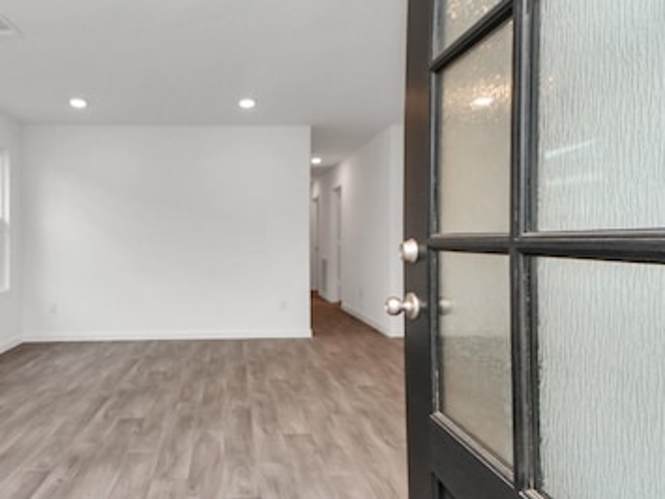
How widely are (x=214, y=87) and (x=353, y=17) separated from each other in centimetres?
161

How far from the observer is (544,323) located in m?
0.76

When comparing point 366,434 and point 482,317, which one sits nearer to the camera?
point 482,317

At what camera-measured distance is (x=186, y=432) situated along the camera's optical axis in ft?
9.58

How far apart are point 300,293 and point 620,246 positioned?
5350 mm

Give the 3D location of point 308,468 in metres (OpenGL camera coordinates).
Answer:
(-0.13, -1.04, -2.56)

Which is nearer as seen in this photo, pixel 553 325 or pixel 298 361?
pixel 553 325

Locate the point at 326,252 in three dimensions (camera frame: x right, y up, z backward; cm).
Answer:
(-16, -4, -948)

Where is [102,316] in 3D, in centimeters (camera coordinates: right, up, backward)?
(-252, -72, -541)

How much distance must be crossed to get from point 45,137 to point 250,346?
314 cm

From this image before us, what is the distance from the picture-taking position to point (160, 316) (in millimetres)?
5562

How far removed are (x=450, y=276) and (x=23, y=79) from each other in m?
4.03

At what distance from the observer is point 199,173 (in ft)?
18.4

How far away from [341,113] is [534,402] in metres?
4.81

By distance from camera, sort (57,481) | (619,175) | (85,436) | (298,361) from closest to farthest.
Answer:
(619,175)
(57,481)
(85,436)
(298,361)

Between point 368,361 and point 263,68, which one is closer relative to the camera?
point 263,68

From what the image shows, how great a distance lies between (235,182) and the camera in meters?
5.68

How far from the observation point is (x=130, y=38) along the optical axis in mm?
3055

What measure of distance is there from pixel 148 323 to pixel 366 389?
2.74 metres

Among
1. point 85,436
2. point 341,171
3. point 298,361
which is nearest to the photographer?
point 85,436

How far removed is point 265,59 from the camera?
11.8 ft

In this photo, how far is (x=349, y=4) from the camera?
2825 millimetres

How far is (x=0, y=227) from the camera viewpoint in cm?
488
